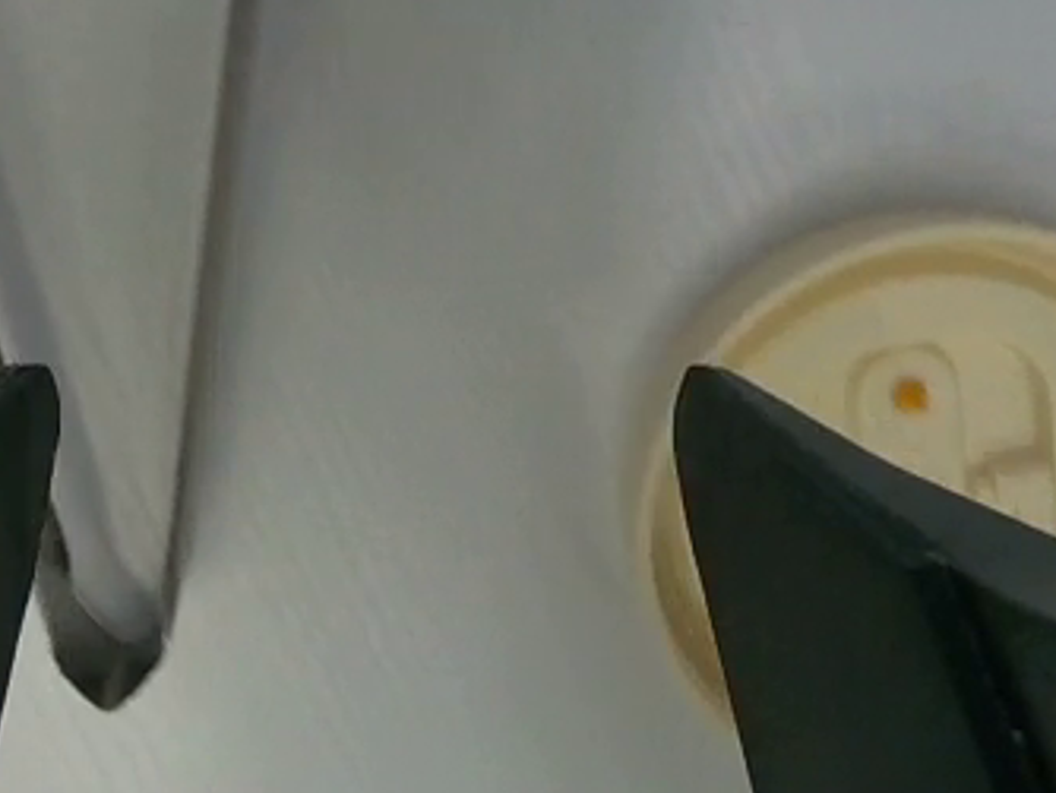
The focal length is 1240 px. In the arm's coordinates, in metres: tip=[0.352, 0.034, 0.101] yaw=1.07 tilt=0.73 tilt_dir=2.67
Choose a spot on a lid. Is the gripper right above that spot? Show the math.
Lid: at (991, 352)
Spot straight below the gripper: (380, 273)
Offset right in the image ≈ 0.119 m
Offset up in the image ≈ -0.017 m
Image right, in the arm's axes = (cos(yaw), sin(yaw)) = (cos(1.07), sin(1.07)) = (0.480, 0.877)
Image up, in the arm's axes = (-sin(yaw), cos(yaw)) = (-0.877, 0.480)
Move = offset right * image right + offset up * image up = 0.119 * (0.480, 0.877) + (-0.017) * (-0.877, 0.480) = (0.072, 0.096) m
Goal = tip + move = (0.352, 0.034) + (0.072, 0.096) = (0.424, 0.130) m
Distance to move = sqrt(0.072^2 + 0.096^2) = 0.120 m
Lined up (within 0.02 m)? 0.120 >= 0.02, so no
